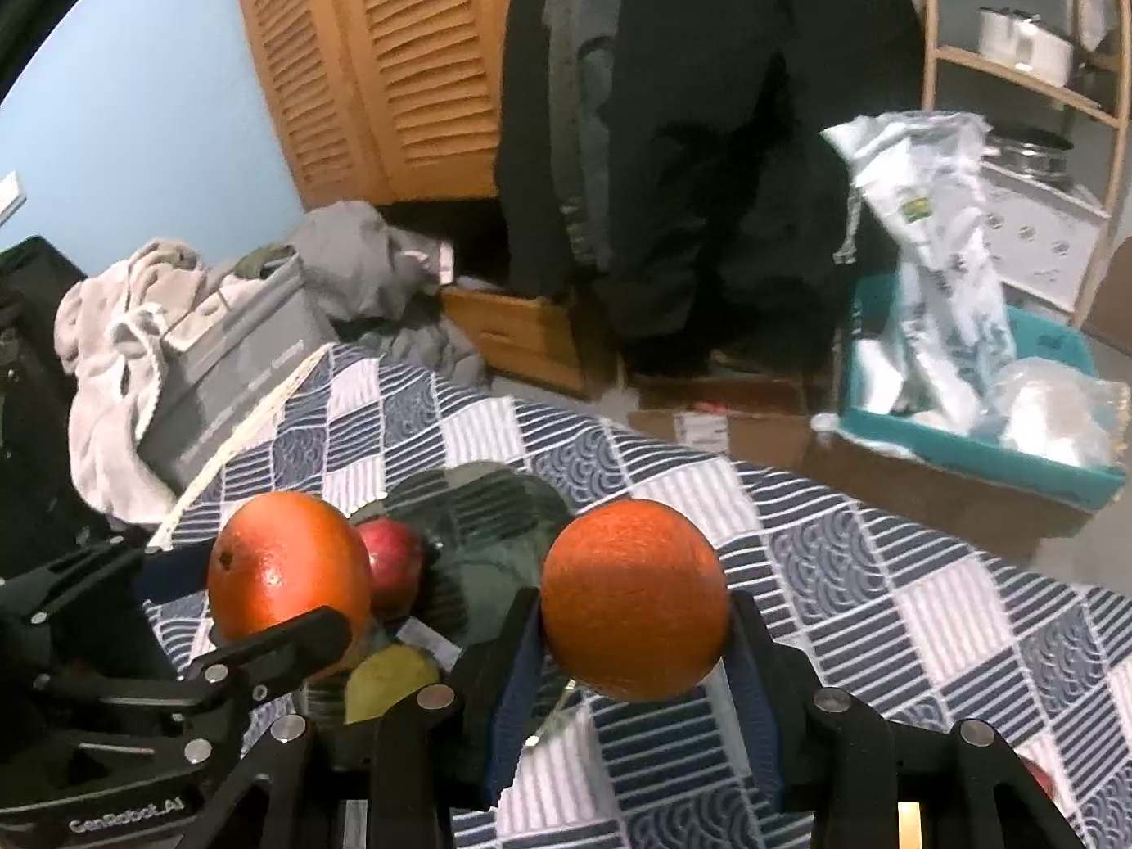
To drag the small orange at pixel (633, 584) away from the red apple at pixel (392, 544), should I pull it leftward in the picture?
no
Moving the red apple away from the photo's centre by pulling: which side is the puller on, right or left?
left
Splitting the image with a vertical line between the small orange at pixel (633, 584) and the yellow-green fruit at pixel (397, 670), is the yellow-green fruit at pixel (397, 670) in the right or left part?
left
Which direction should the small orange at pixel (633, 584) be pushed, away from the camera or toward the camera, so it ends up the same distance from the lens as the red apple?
away from the camera
